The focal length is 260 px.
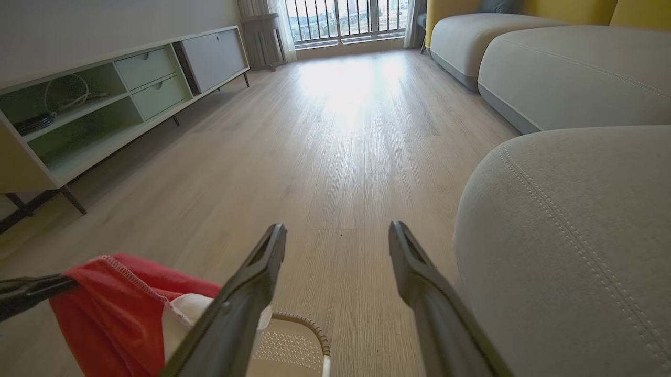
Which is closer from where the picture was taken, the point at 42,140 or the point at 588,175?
the point at 588,175

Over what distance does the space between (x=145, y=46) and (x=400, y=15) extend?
3026 mm

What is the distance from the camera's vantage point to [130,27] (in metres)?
1.593

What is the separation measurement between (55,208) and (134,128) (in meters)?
0.493

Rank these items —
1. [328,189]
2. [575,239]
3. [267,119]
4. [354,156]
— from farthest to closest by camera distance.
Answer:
[267,119] > [354,156] > [328,189] > [575,239]

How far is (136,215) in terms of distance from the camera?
38.93 inches

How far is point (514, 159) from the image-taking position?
36.2cm

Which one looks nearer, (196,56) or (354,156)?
(354,156)

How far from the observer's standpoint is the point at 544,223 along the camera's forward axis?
274 mm

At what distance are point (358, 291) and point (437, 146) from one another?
750 mm

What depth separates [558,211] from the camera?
0.269 m

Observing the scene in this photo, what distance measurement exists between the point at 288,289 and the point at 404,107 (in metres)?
1.258

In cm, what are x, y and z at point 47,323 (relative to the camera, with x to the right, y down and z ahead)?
(-74.8, 35.7, 63.5)

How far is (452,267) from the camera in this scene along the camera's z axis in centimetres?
61.9

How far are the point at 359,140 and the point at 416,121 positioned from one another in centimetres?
33.6

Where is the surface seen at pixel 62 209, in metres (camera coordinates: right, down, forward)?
(-1.212, 0.099, 1.108)

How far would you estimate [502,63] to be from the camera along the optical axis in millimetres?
1125

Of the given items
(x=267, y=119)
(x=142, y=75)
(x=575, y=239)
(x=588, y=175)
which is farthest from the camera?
(x=267, y=119)

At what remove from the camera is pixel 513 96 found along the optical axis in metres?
1.051

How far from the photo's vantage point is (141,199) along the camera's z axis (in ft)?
3.524

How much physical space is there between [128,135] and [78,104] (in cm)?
23.7

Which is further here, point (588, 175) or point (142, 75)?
point (142, 75)

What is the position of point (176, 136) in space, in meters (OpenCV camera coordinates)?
(-1.009, -0.324, 1.647)
